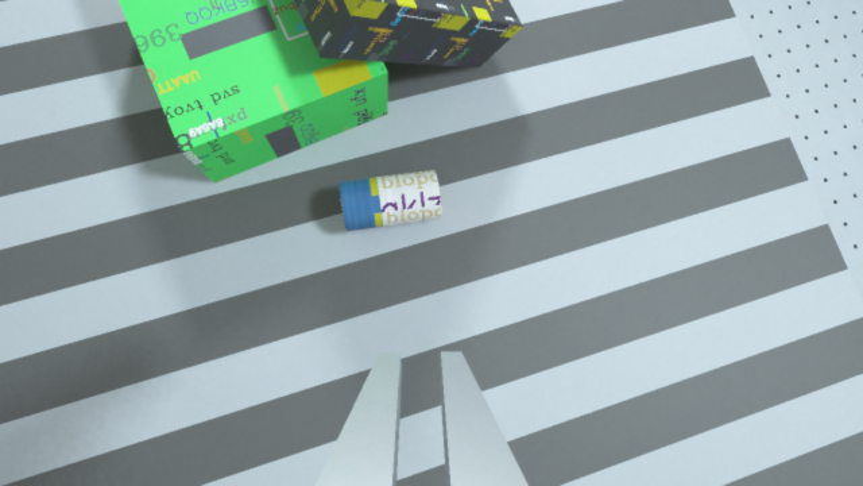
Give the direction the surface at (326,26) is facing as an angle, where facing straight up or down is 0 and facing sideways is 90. 53°
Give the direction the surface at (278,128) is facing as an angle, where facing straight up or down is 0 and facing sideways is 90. 90°
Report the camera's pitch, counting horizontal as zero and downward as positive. 78°
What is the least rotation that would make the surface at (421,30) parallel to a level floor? 90°
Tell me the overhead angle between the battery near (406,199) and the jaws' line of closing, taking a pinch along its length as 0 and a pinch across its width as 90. 9°
